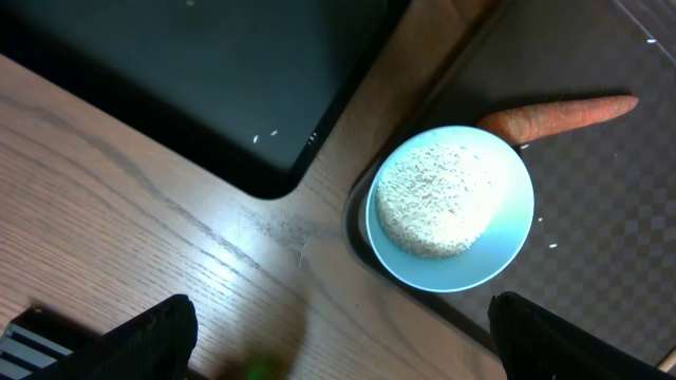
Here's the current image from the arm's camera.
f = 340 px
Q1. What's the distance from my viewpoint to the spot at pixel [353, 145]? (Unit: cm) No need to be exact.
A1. 27

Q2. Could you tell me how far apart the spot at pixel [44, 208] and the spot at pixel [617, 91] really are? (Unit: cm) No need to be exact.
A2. 47

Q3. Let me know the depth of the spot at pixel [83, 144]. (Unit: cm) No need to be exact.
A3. 26

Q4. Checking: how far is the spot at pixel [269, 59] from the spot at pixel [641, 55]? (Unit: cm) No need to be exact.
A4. 29

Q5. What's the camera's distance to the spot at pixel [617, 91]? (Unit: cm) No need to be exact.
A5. 28

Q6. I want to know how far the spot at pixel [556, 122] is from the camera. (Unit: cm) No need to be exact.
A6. 25

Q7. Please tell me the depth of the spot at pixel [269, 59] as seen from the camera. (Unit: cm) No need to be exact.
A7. 26

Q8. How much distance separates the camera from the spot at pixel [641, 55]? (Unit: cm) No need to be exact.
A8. 27

